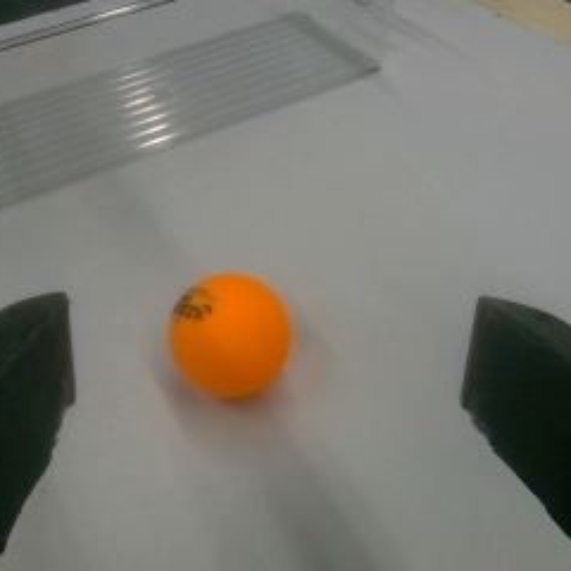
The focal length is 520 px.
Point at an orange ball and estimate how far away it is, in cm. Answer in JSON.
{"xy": [229, 327], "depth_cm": 15.4}
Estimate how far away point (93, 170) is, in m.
0.264
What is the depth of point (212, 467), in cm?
16.6
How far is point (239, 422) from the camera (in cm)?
17.5
